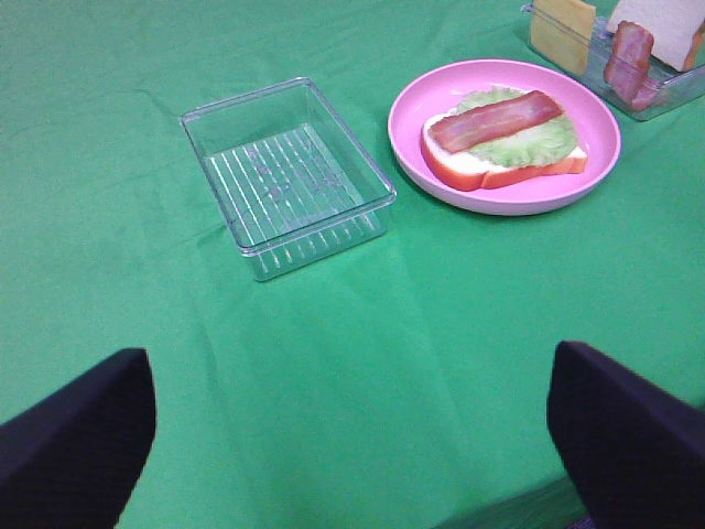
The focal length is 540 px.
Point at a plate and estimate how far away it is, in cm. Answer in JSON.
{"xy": [438, 88], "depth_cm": 57.3}
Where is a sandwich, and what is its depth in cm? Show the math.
Pixel: (508, 137)
Endpoints: (421, 151), (571, 123)
Size in pixels = sqrt((571 - 421)^2 + (151 - 123)^2) = 153 px
Actual size ≈ 14.4 cm
Depth = focal length * actual size / size in pixels = 540 * 14.4 / 153 = 50.8 cm
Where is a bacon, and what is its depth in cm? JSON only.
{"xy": [466, 129], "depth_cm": 50.5}
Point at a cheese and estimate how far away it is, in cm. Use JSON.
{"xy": [562, 22], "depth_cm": 58.3}
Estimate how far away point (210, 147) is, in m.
0.541
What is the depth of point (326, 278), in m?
0.441
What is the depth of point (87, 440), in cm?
9.2
